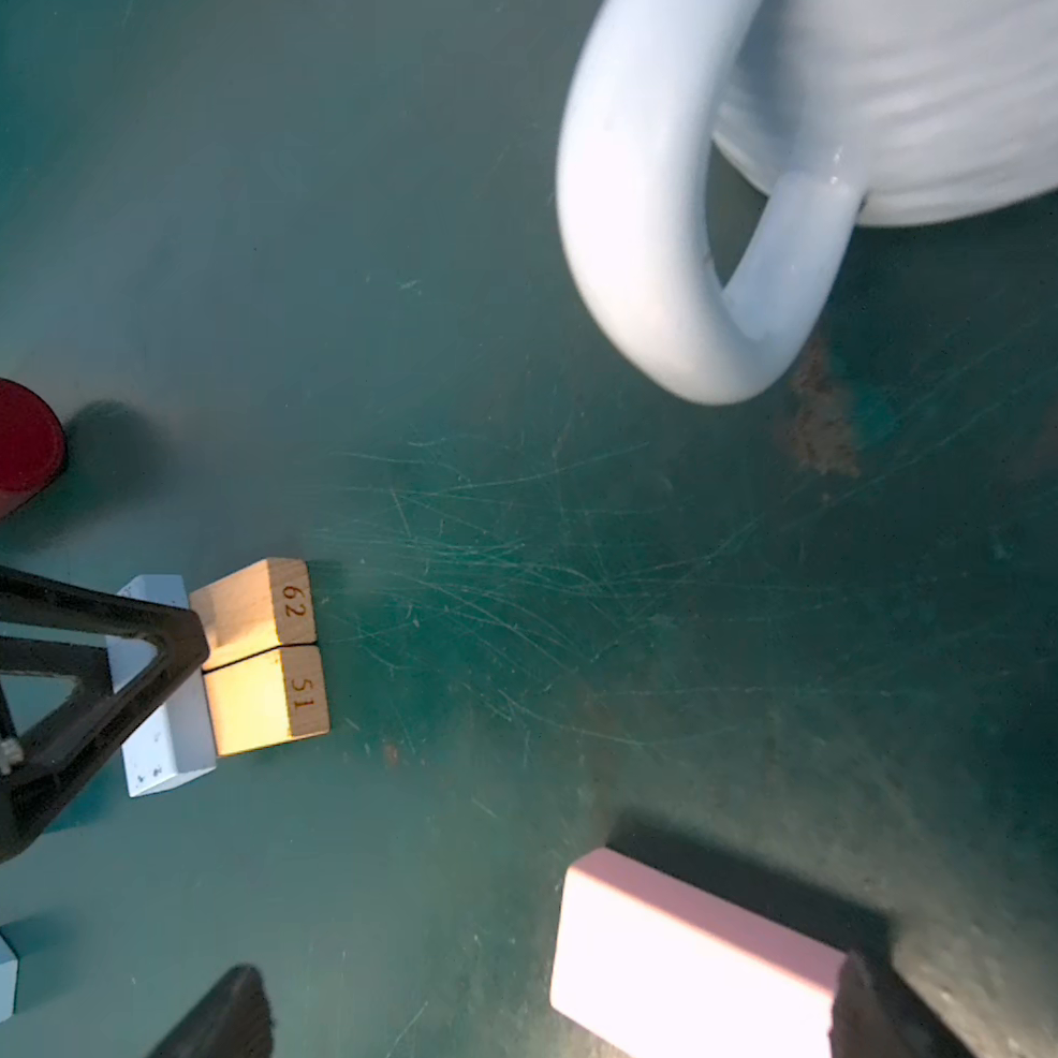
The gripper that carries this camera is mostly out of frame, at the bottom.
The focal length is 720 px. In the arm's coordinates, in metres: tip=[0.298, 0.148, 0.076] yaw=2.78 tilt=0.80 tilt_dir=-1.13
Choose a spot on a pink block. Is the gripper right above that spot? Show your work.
Pink block: pixel (700, 1030)
Spot straight below the gripper: (716, 865)
Gap right in the picture ~ 0.002 m
Gap up in the picture ~ -0.025 m
Picture right, in the arm's axes = (cos(yaw), sin(yaw)) = (cos(2.78), sin(2.78)) = (-0.935, 0.354)
Picture up, in the arm's axes = (-sin(yaw), cos(yaw)) = (-0.354, -0.935)
Move = gap right * picture right + gap up * picture up = 0.002 * (-0.935, 0.354) + (-0.025) * (-0.354, -0.935) = (0.007, 0.024) m
Target = tip + move = (0.298, 0.148) + (0.007, 0.024) = (0.305, 0.172) m
Length of the move = sqrt(0.007**2 + 0.024**2) = 0.025 m
Lined up (within 0.02 m)? 0.025 >= 0.02, so no
